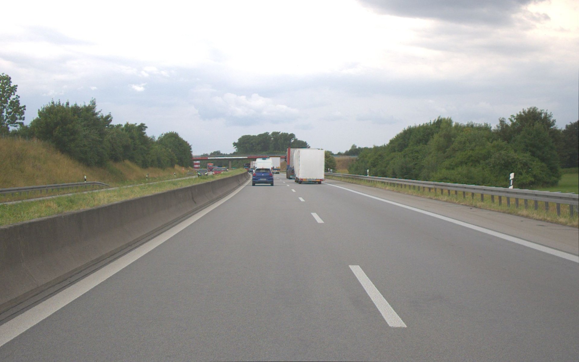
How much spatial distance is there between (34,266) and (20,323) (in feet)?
8.03

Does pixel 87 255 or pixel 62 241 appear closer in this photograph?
pixel 62 241

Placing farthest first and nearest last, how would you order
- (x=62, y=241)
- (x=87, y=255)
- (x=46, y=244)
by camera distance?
(x=87, y=255) → (x=62, y=241) → (x=46, y=244)

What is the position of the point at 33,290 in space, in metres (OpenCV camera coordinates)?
(-2.86, 1.27, 11.60)

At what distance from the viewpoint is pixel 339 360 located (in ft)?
27.0

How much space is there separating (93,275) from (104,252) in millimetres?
2066

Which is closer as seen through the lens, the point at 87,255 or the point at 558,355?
the point at 558,355

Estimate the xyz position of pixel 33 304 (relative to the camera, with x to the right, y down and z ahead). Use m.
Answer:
(-2.79, 1.39, 11.35)

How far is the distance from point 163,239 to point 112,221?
315cm

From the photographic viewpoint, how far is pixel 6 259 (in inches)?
444

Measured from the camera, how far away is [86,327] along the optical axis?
982 cm

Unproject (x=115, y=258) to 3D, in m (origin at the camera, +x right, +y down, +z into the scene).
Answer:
(-2.76, 1.30, 16.57)

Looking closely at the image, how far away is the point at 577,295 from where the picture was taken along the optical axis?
1225 cm

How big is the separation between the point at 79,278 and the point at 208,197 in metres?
25.5

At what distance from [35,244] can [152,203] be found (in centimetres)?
1092

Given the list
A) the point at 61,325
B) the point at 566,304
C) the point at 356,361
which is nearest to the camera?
the point at 356,361

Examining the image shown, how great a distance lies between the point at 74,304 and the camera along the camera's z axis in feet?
37.3

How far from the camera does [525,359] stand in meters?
8.20

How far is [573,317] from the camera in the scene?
10.4 meters

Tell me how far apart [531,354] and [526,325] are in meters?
1.56

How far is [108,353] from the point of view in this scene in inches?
334

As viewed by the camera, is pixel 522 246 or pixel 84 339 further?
pixel 522 246

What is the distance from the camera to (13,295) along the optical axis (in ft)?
35.8
